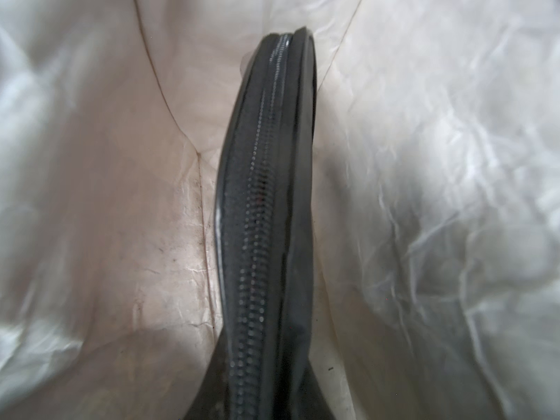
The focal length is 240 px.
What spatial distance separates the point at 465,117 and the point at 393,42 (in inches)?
1.81

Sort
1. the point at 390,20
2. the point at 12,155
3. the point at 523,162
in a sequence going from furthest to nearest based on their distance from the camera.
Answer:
the point at 390,20, the point at 523,162, the point at 12,155

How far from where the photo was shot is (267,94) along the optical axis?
0.227 feet

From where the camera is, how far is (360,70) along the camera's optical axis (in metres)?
0.13

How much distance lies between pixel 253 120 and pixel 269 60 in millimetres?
23

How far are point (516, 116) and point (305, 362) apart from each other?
93 millimetres

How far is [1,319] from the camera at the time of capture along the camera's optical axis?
0.06 m

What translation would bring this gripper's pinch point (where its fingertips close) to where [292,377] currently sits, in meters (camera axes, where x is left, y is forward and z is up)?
(-0.009, -0.037, 0.011)

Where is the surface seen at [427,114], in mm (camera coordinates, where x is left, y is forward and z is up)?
(-59, 100, 36)

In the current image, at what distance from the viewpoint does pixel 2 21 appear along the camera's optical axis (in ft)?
0.15

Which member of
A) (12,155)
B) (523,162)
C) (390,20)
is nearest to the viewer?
(12,155)

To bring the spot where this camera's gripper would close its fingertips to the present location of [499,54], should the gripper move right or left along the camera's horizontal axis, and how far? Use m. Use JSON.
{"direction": "right", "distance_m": 0.075}

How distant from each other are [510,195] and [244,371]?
0.312ft

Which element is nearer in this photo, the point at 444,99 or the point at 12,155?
the point at 12,155

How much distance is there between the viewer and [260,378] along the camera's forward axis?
0.169 ft

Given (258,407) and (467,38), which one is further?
(467,38)

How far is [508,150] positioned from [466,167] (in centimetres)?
1.1

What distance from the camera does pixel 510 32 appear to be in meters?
0.08

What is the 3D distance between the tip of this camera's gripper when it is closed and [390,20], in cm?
13.8

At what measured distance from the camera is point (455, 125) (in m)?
0.09

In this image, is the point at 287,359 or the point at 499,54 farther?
the point at 499,54

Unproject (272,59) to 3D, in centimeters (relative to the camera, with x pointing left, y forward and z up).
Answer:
(0.3, 7.4, 4.4)

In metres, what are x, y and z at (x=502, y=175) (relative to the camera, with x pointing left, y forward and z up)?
(-0.072, 0.082, 0.011)

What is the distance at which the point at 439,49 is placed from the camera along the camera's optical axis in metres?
0.09

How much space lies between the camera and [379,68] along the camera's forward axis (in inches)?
4.65

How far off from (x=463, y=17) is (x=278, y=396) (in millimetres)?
123
